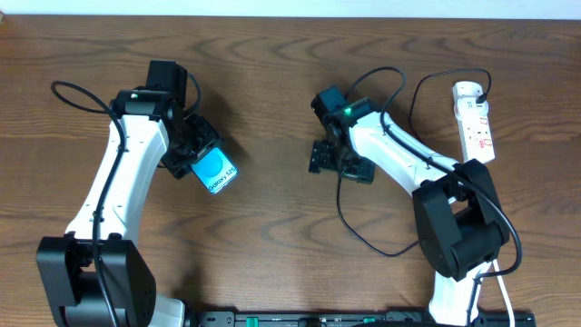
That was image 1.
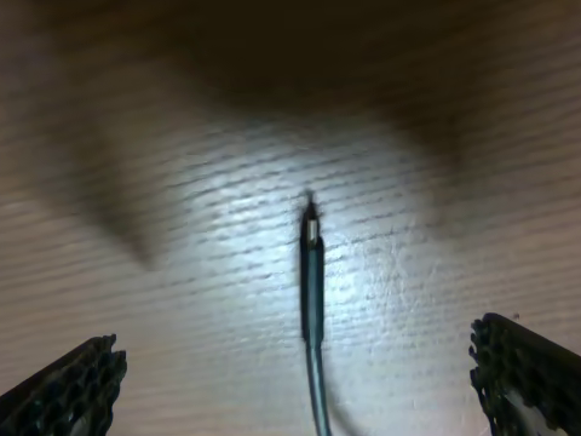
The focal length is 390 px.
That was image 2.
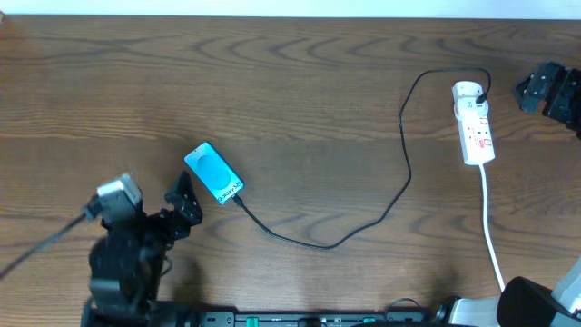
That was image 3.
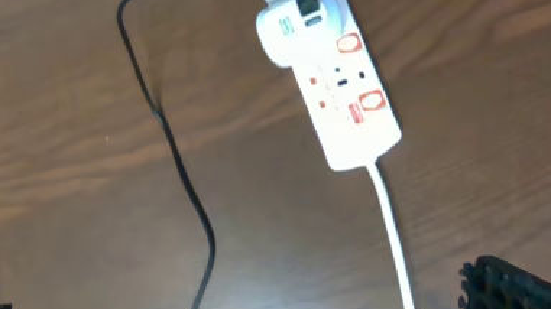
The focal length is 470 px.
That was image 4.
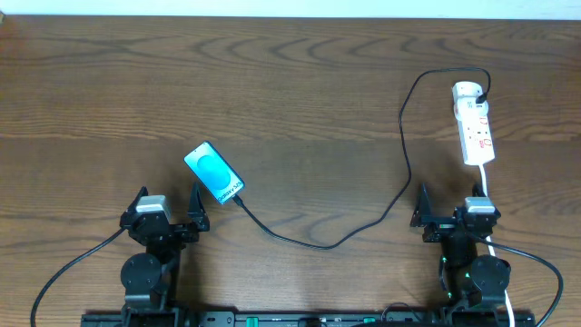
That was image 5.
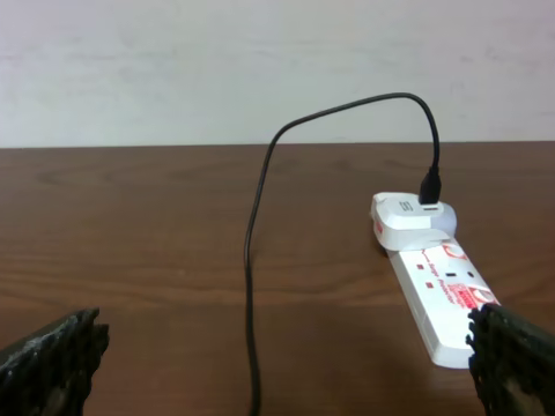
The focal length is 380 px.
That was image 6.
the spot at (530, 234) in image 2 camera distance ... 11.0 centimeters.
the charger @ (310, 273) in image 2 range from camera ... 11.2 centimeters.
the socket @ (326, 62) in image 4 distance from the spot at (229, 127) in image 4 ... 10.9 centimeters.
